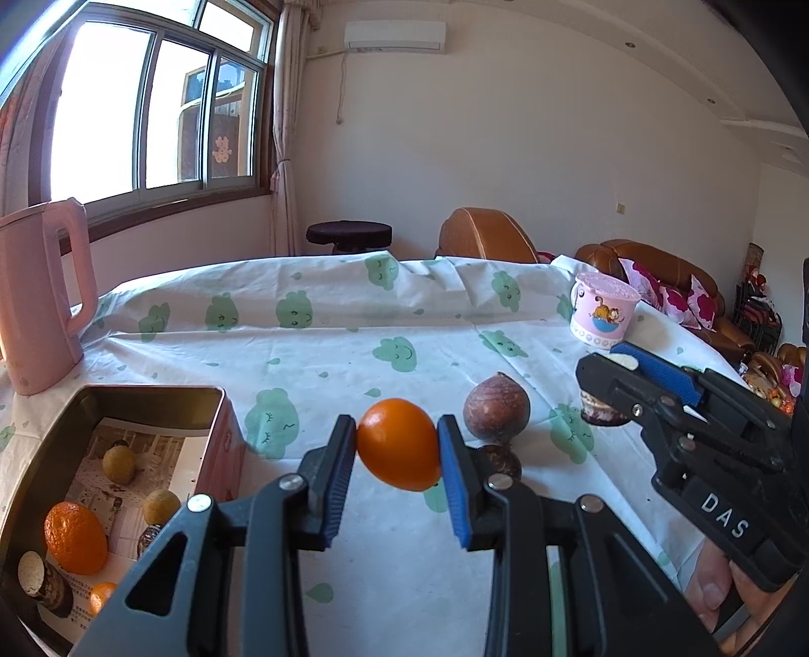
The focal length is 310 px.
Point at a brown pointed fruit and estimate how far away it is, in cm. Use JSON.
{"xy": [496, 409], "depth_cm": 19.4}
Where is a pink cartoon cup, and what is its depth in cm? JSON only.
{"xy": [602, 315], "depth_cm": 34.0}
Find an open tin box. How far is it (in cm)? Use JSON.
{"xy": [150, 395], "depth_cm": 16.9}
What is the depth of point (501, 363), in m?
0.308
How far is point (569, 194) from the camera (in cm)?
205.2
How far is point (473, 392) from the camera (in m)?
0.212
